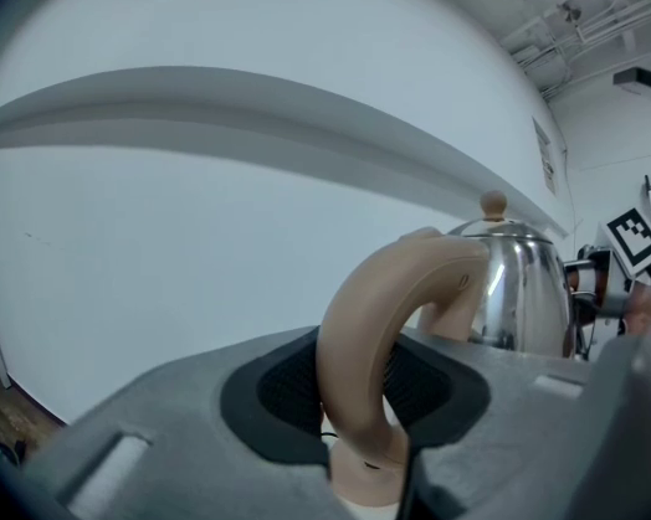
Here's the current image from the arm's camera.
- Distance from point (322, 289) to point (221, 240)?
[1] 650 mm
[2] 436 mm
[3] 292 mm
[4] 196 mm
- 3
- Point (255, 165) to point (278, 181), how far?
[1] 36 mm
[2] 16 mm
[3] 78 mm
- 3
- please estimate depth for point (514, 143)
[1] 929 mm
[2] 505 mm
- 2
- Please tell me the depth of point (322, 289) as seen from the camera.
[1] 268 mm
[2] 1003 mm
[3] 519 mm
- 3
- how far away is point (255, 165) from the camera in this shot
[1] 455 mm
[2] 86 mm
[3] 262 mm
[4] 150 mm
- 1
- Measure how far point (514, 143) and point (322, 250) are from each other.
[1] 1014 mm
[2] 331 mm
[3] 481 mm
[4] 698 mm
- 1
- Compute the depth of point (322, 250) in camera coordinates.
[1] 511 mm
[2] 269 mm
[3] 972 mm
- 1
